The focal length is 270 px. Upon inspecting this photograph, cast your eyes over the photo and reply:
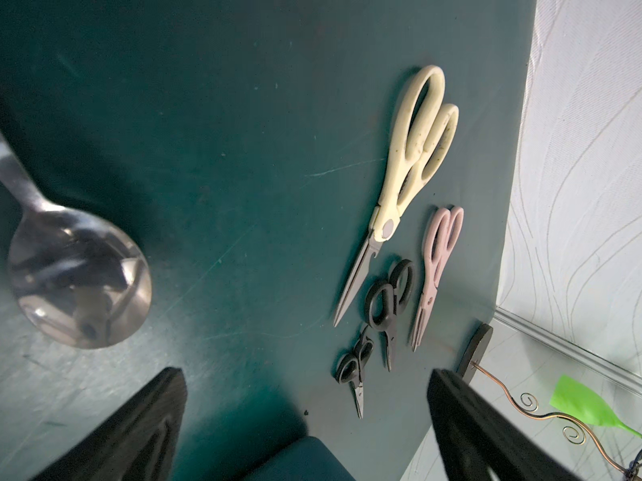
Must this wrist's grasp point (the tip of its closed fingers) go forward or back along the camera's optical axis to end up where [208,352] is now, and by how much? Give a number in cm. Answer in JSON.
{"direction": "forward", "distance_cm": 5.2}

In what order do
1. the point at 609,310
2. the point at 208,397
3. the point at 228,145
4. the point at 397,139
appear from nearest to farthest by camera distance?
the point at 228,145 → the point at 208,397 → the point at 397,139 → the point at 609,310

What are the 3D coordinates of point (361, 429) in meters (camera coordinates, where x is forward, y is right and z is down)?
(0.375, 0.054, 0.241)

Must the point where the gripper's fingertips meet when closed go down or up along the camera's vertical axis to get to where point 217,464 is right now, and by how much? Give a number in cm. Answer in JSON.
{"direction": "down", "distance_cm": 9.9}

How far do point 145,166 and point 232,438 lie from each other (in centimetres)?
18.2

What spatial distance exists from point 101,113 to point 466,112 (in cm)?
28.4

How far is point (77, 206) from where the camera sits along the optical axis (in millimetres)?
87

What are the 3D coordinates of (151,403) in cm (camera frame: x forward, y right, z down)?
(7.6, -4.8, 4.3)

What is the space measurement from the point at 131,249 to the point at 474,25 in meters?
0.279

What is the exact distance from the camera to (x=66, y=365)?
0.335ft

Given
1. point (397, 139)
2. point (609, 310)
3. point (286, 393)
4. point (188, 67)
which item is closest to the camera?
point (188, 67)

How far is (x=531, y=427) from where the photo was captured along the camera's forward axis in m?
0.718

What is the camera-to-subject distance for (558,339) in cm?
80.1

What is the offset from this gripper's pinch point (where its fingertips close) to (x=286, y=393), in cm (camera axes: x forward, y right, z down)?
(12.1, -2.3, 6.6)

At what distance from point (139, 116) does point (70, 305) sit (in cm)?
6.5

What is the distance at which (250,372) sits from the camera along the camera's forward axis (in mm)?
179

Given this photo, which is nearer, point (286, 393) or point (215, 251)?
point (215, 251)

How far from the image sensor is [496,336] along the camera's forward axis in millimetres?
863

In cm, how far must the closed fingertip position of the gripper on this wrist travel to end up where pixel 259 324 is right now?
8.0

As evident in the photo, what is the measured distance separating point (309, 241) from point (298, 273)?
21mm

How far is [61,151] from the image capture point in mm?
80

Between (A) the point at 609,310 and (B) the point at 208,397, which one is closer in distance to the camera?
(B) the point at 208,397

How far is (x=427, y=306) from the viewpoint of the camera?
35.9 cm

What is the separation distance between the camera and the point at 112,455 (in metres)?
0.060

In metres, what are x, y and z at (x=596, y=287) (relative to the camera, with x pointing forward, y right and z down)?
(0.582, 0.565, 0.090)

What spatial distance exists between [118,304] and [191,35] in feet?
0.308
